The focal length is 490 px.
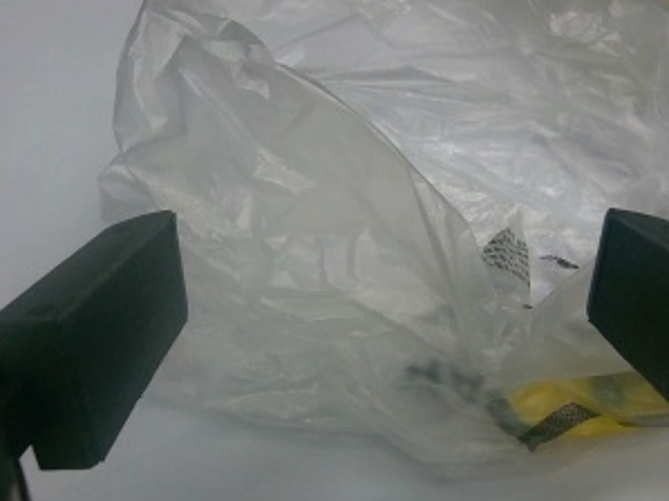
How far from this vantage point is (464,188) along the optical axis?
0.845ft

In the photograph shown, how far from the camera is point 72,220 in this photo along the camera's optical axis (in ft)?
0.708

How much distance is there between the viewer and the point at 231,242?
0.145 metres

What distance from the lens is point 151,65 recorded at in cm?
16.6

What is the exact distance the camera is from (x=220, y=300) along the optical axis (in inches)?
5.91

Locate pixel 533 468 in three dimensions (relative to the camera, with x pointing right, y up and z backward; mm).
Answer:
(67, -73, -160)

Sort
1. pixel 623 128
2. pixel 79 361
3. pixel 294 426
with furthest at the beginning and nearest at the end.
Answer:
pixel 623 128 > pixel 294 426 > pixel 79 361

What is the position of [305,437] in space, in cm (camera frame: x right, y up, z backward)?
(-0.9, -6.1, -16.0)

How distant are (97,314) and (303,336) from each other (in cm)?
8.6

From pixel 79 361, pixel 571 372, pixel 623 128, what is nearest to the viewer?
pixel 79 361

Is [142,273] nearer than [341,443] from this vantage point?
Yes

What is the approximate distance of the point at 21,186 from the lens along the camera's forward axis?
0.742 ft

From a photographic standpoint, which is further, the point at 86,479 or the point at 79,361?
the point at 86,479

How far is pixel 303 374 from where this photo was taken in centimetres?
15.8

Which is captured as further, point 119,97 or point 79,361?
point 119,97

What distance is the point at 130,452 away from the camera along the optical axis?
15.1cm

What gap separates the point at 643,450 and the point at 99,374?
182mm

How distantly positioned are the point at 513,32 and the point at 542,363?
0.260 meters

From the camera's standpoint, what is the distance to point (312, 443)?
159mm

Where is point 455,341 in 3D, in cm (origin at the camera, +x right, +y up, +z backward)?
(3.2, -2.4, -12.8)

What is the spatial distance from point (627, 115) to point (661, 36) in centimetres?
5.3

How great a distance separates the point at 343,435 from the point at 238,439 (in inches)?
1.34

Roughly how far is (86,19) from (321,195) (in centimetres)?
31.7
